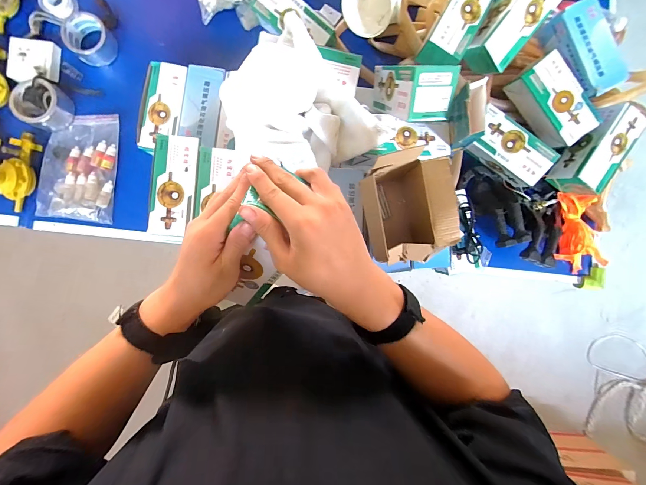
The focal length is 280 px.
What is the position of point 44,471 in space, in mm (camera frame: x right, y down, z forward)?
(-226, 186, 229)

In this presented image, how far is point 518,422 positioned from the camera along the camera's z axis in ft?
0.947

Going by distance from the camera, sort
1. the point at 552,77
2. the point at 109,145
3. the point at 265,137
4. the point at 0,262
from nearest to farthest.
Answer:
the point at 265,137 < the point at 552,77 < the point at 109,145 < the point at 0,262

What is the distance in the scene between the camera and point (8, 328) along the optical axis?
4.519 feet

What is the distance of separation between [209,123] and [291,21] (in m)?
0.251

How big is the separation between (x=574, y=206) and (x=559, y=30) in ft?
1.234

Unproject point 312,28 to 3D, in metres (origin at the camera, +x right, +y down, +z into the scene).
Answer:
(-0.021, -0.453, 0.602)

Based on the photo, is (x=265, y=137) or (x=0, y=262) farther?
(x=0, y=262)

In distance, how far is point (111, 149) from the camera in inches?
24.75

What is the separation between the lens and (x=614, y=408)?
1.646 meters

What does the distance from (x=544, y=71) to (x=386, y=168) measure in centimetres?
43.9

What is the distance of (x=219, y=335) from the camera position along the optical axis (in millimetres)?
411

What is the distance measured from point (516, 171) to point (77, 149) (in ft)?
3.089

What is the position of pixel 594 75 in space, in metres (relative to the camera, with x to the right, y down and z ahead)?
(0.539, -0.329, 0.561)

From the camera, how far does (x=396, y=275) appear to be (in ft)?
4.791

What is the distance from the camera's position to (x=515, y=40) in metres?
0.567

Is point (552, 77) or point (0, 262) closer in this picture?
point (552, 77)

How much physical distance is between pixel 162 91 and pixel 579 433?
2683 mm

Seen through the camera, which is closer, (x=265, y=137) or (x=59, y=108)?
(x=265, y=137)

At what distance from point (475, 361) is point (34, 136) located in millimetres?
922

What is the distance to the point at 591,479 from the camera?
1632 mm

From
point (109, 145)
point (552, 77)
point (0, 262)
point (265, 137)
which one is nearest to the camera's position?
point (265, 137)

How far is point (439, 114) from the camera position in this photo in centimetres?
45.1
